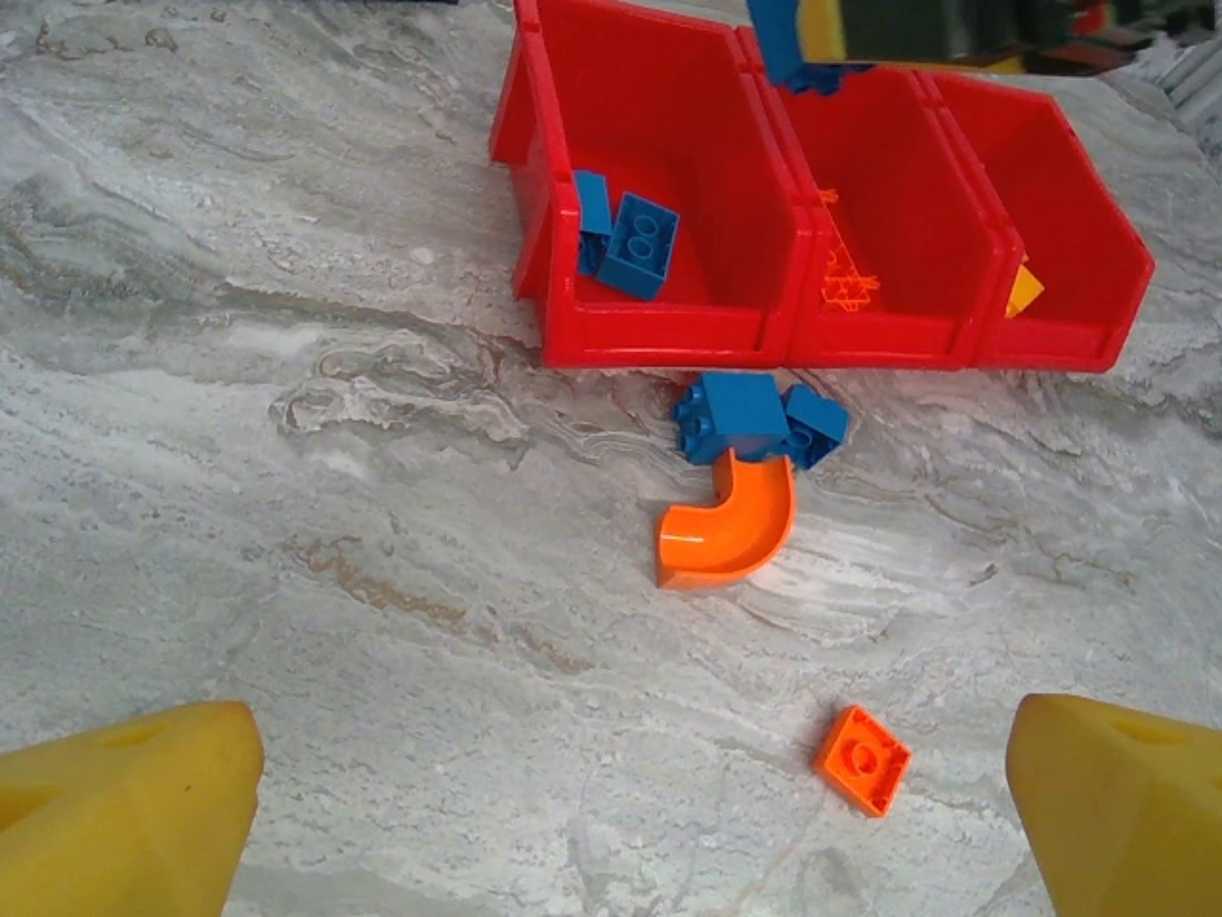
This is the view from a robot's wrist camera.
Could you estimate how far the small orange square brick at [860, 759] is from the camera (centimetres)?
about 31 centimetres
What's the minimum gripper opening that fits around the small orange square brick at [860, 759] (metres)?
about 0.04 metres
